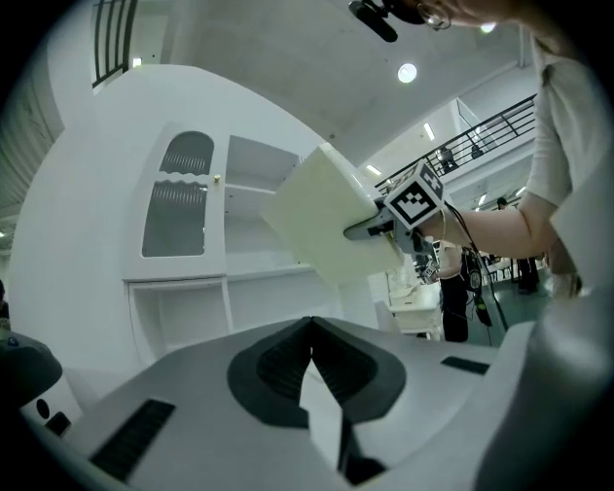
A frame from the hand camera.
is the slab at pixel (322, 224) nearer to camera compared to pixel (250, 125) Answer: Yes
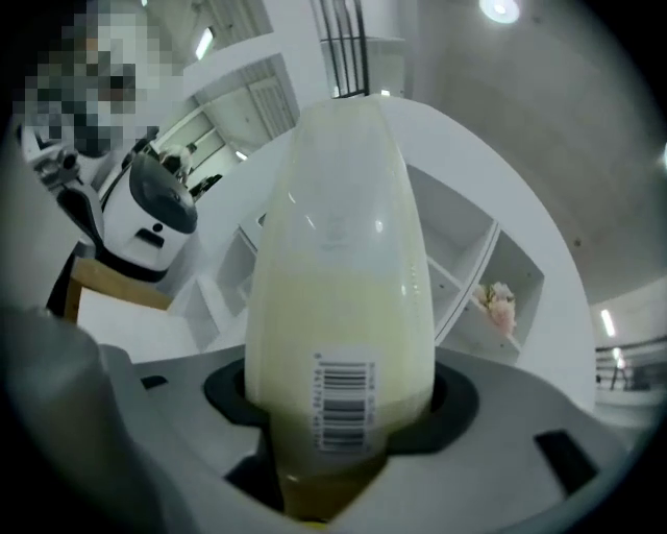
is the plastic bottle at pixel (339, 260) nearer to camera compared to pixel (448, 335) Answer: Yes
